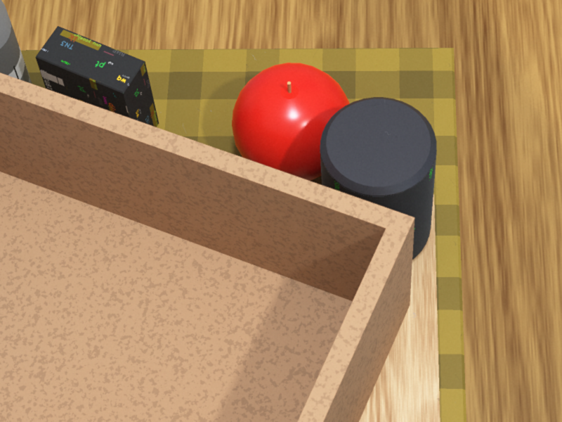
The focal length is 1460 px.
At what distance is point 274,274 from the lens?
1004mm

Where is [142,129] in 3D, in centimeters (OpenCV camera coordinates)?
(-8.8, -5.2, 92.9)

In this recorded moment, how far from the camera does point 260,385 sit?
96.4cm

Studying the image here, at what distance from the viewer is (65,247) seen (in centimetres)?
102.3

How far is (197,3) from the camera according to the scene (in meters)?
1.894

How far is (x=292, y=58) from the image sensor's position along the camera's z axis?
43.23 inches

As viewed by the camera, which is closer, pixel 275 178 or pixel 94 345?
pixel 275 178

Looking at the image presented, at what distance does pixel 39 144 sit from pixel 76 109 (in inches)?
2.52

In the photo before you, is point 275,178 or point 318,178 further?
point 318,178

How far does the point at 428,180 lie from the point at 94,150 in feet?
0.722

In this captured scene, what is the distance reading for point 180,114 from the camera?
3.536 ft

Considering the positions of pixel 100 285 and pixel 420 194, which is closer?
pixel 420 194

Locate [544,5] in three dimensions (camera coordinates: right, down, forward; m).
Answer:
(0.336, -0.261, 1.864)

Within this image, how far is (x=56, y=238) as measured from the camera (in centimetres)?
102.7

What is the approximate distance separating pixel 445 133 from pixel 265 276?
6.81 inches

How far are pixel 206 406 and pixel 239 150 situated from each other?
0.181 metres

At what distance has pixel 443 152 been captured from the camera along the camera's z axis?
1050 mm
